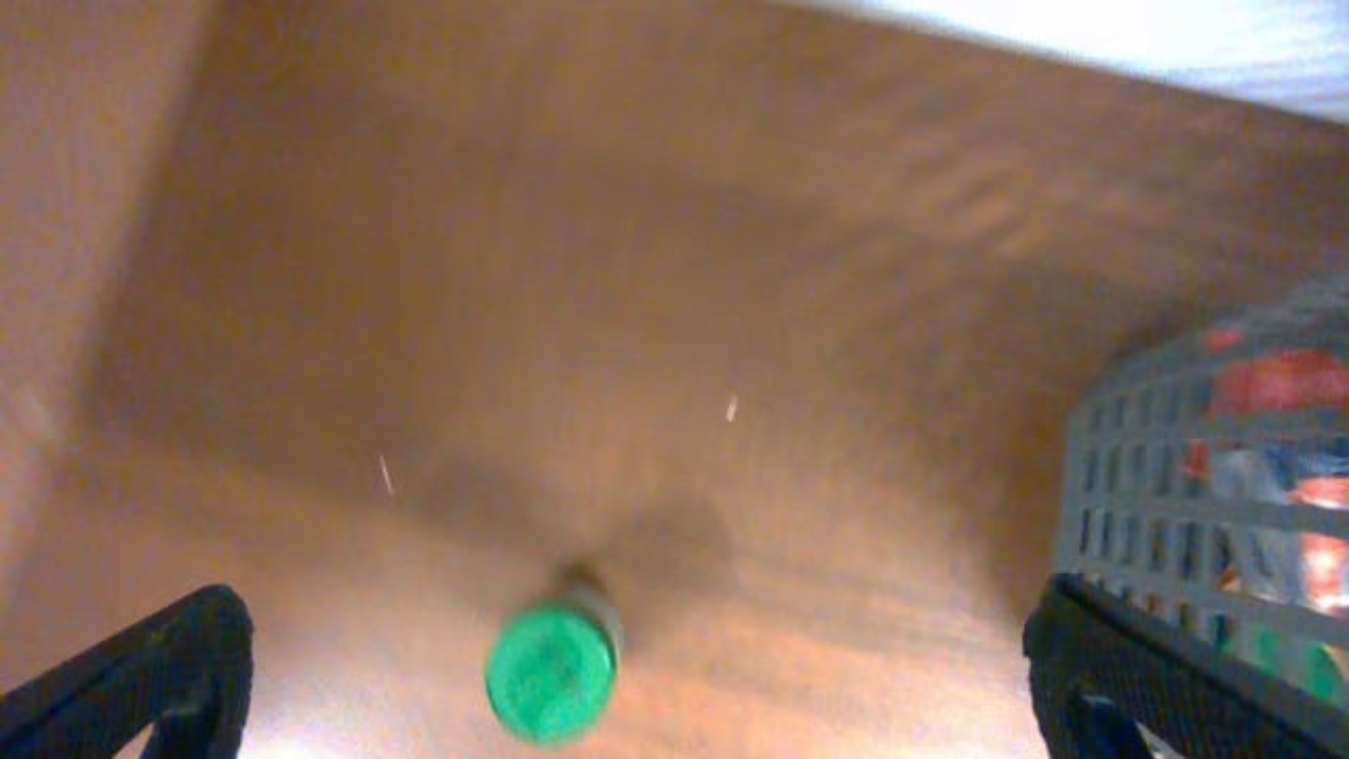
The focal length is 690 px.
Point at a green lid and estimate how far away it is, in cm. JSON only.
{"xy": [551, 663], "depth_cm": 34.8}
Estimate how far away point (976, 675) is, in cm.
42.7
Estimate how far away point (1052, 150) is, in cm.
47.0
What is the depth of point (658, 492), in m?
0.44
